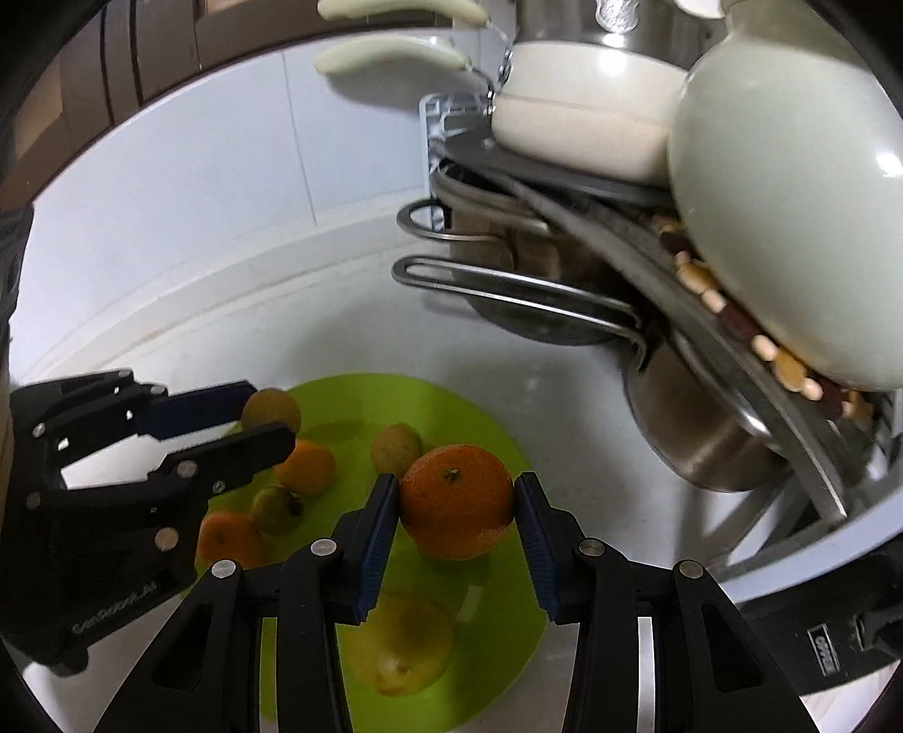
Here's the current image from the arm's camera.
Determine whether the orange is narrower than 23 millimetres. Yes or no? no
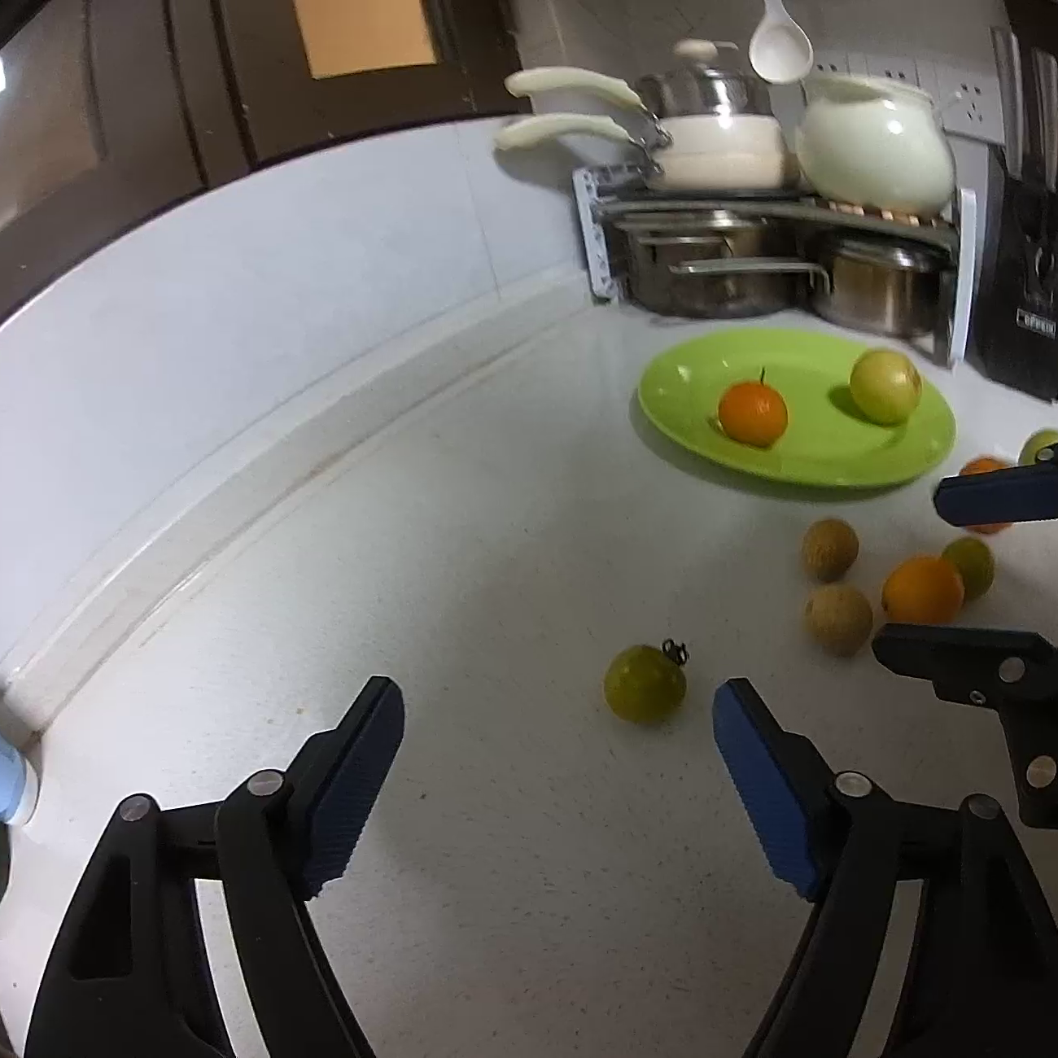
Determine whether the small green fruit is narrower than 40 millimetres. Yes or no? yes
